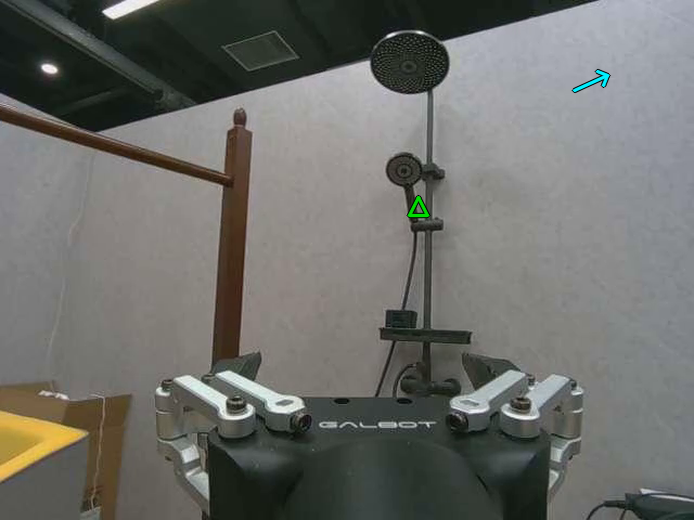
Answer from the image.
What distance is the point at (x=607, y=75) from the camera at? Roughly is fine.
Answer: 1.3 m
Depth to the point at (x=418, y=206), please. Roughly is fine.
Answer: 1.5 m
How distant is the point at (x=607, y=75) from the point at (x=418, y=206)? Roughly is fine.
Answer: 0.7 m
